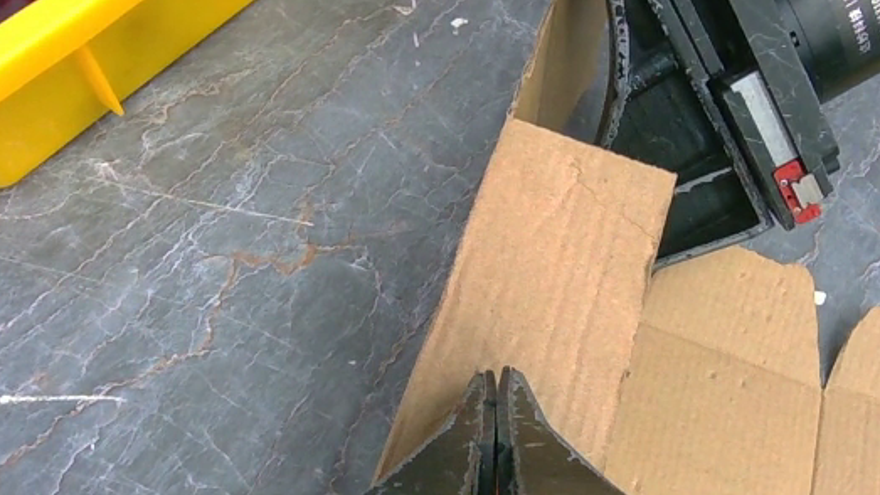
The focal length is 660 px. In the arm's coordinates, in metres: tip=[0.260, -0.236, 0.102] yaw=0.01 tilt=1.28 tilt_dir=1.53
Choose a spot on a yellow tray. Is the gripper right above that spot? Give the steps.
Yellow tray: at (37, 79)
Going straight down, the gripper lands at: (458, 462)
Offset right in the picture ≈ -0.142 m
Offset up in the picture ≈ 0.107 m
Picture right, in the arm's axes = (cos(yaw), sin(yaw)) = (cos(0.01), sin(0.01)) = (1.000, 0.010)
Picture up, in the arm's axes = (-sin(yaw), cos(yaw)) = (-0.010, 1.000)
Move = offset right · picture right + offset up · picture up = -0.142 · (1.000, 0.010) + 0.107 · (-0.010, 1.000) = (-0.143, 0.106) m
Goal = tip + move = (0.260, -0.236) + (-0.143, 0.106) = (0.117, -0.130) m
Distance to move = √((-0.143)² + 0.106²) = 0.178 m
Lined up (within 0.02 m)? 0.178 ≥ 0.02, so no
